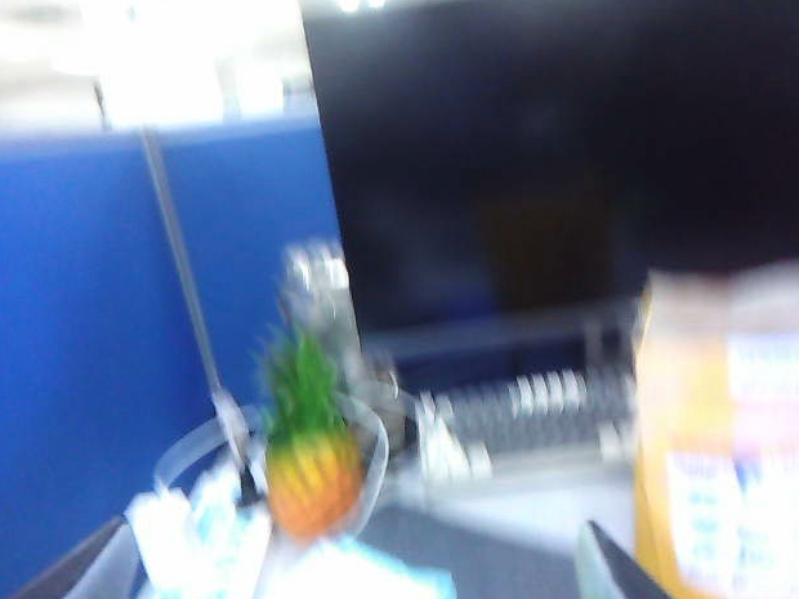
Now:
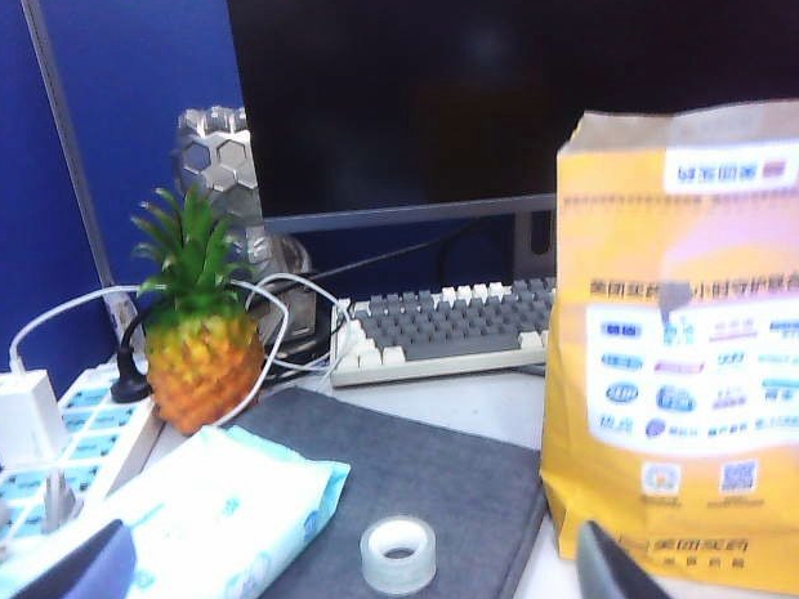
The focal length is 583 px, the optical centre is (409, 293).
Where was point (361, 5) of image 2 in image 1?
[439, 164]
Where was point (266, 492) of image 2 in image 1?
out of view
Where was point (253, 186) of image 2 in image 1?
[348, 315]
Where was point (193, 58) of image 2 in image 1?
[290, 201]
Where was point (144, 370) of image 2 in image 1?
[264, 487]
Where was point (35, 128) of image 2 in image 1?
[163, 275]
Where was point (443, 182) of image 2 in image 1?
[519, 302]
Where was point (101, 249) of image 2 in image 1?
[213, 366]
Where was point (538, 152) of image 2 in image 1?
[605, 271]
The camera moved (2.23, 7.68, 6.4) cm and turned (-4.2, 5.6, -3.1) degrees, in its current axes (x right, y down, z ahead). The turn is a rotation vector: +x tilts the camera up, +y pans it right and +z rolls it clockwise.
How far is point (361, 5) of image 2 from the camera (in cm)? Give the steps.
Match in image 1: (439, 164)
Lens distortion: small
Without the rotation = (439, 164) rotated by (4.2, -5.6, 3.1) degrees = (390, 119)
Shift in y = 119 - 5 = 114 px
Pixels from centre = 119 - 293 = -174 px
Depth = (focal length * move down - pixels from centre * move ahead) / shift = (583 * 7.68 - (-174) * 6.4) / 114 = (4477.44 - (-1113.6)) / 114 = 5591.04 / 114 = 49.0 cm
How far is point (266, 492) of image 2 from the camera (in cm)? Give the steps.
Match in image 1: out of view, so can't triangulate
Estimated depth: about 37.3 cm
